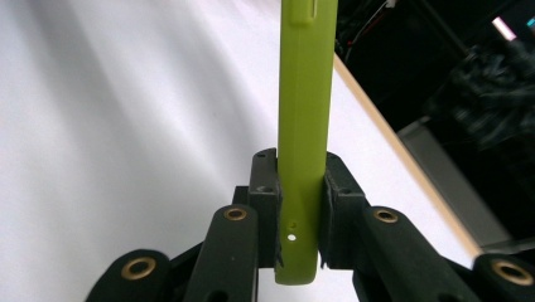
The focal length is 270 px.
When you look at this picture and think about how far things are from the camera, which would you say is nearer, the green phone case at (303,126) or the surface at (267,88)?
The green phone case at (303,126).
Estimate the camera's range to the surface at (450,153).
142.6 centimetres.
From the camera's point of view, is the surface at (60,280) or the surface at (466,178) farther away?
The surface at (466,178).
What distance separates the surface at (470,114) from the camera?
82.6 centimetres.
Is the surface at (172,36) or the surface at (49,218) the nearer one?
The surface at (49,218).
